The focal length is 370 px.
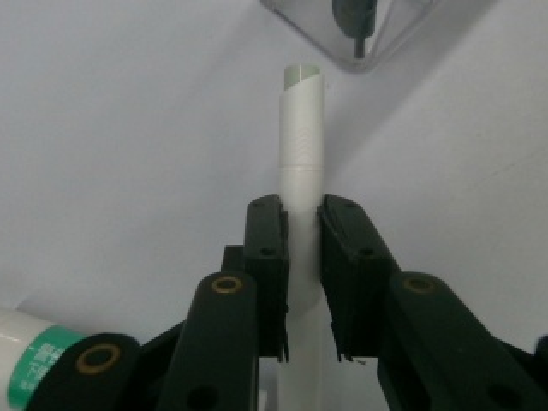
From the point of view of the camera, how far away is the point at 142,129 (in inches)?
5.68

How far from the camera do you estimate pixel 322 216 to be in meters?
0.09

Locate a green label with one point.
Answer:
(40, 363)

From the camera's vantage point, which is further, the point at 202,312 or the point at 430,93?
the point at 430,93

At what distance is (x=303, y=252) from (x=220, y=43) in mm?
102

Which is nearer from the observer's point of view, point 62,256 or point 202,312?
point 202,312

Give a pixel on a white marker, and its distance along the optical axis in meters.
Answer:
[303, 144], 0.098 meters

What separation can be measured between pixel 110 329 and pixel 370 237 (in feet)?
0.32

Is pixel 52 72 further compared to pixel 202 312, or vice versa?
pixel 52 72

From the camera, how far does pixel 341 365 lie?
0.12m

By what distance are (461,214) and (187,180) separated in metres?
0.10

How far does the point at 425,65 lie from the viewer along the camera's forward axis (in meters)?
0.15

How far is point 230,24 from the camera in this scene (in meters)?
0.15

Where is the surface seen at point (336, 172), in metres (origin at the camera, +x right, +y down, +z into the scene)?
(0.023, -0.013, 0.140)

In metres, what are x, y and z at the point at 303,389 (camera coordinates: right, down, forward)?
(0.007, 0.046, 0.092)

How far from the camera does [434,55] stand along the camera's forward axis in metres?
0.15

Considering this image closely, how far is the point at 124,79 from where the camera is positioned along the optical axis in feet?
0.49

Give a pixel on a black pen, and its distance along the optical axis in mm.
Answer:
(355,19), 127 mm

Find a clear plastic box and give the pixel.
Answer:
(401, 26)

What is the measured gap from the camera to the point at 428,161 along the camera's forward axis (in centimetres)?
14.0
